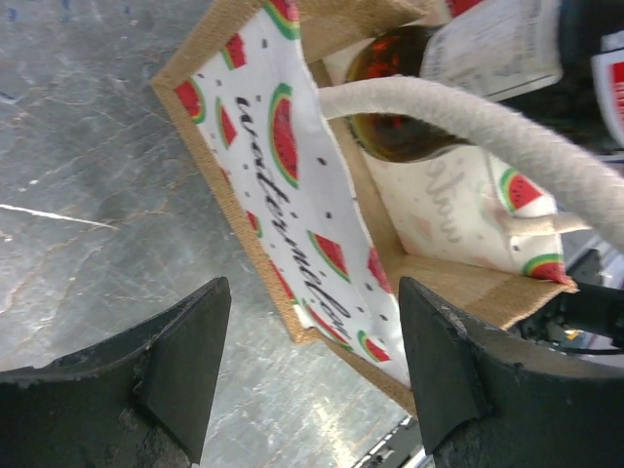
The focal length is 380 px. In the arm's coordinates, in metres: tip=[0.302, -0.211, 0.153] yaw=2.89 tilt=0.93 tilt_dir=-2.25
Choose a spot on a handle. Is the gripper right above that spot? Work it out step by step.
Handle: at (507, 136)
Spot straight below the gripper: (217, 250)
Offset right in the picture ≈ 0.005 m
Offset up in the picture ≈ 0.044 m
Picture right, in the arm's axes = (cos(yaw), sin(yaw)) = (cos(2.89), sin(2.89)) = (-0.969, 0.249)
Picture up, in the arm's axes = (-sin(yaw), cos(yaw)) = (-0.249, -0.969)
Move = offset right · picture right + offset up · picture up = 0.005 · (-0.969, 0.249) + 0.044 · (-0.249, -0.969) = (-0.016, -0.041) m
Target = tip + move = (0.302, -0.211) + (-0.016, -0.041) = (0.286, -0.252) m
Length of the move = √((-0.016)² + (-0.041)²) = 0.044 m
Lined up (within 0.02 m)? 0.044 ≥ 0.02, so no
